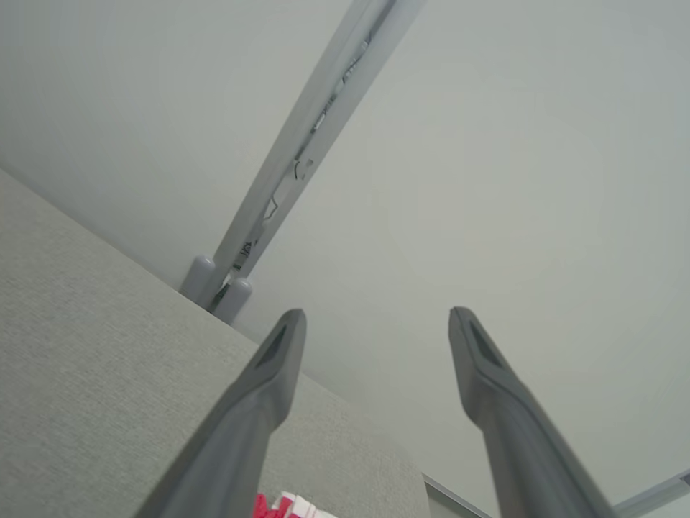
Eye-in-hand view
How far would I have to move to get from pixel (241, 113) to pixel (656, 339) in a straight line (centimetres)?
~71.4 cm
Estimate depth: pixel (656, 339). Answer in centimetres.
~50.8 cm
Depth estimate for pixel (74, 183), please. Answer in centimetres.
~58.9 cm
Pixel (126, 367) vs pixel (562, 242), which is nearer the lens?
Pixel (126, 367)
